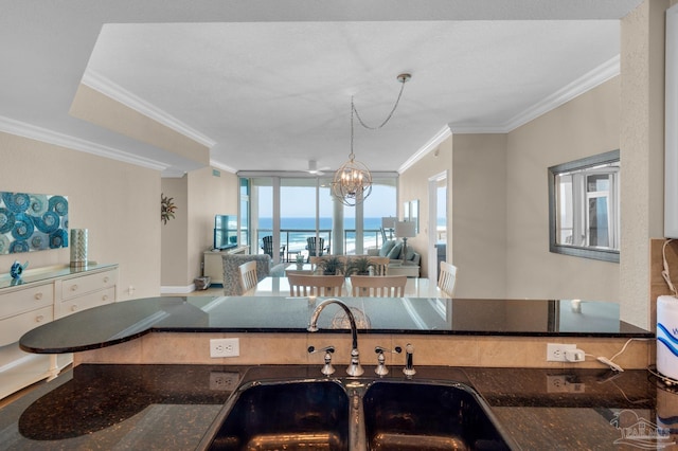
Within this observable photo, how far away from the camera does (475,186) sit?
397 cm

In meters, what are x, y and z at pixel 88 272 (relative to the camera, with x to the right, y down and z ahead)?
(-2.43, 0.46, 3.06)

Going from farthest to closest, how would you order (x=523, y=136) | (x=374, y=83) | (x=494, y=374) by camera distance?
(x=523, y=136) > (x=374, y=83) > (x=494, y=374)

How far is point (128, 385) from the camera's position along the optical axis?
3.26ft

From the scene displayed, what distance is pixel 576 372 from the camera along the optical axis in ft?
3.60

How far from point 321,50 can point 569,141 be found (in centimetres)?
234

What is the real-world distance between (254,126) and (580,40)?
3395mm

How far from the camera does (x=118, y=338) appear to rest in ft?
3.46

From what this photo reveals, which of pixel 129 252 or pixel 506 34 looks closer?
pixel 506 34

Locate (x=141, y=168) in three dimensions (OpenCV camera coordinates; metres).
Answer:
(-2.76, -0.79, 4.41)

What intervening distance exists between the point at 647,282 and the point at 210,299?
5.95 ft

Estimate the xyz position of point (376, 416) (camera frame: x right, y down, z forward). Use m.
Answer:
(0.12, 0.61, 1.01)

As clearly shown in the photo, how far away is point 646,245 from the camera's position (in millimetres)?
1154

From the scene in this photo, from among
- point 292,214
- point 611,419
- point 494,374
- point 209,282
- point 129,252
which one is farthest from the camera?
point 292,214

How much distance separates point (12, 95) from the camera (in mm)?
2178

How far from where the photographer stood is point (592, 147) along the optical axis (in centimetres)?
258

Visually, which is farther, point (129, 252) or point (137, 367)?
point (129, 252)

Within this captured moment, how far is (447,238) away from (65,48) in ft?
13.2

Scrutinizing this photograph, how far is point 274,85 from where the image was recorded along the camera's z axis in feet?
9.32

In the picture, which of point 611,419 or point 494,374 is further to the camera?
point 494,374

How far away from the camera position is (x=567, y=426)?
816 millimetres

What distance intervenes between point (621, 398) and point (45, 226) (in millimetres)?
4235

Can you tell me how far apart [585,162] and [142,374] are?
10.8 ft
